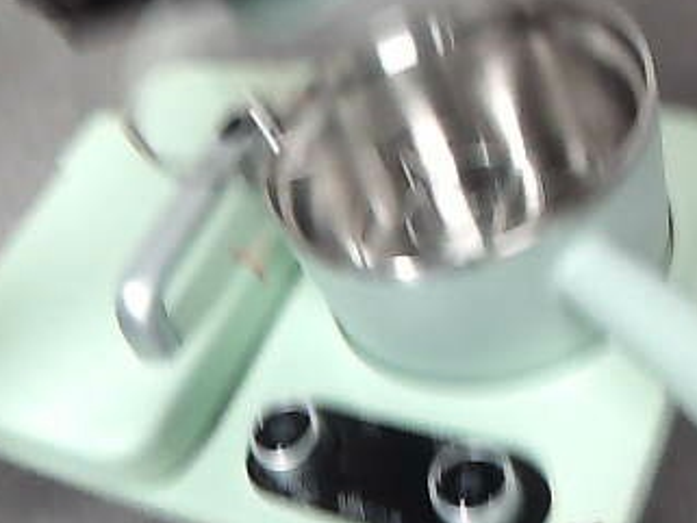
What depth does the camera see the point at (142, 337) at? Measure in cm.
Roughly 43.3 cm.
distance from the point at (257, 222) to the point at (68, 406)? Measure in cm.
Around 12.7 cm.
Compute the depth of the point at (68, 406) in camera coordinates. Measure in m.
That's 0.444 m.
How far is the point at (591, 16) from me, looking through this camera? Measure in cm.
Somewhere near 40.5 cm.
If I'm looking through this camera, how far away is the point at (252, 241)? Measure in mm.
Depth: 474 mm.
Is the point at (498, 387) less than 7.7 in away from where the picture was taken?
No
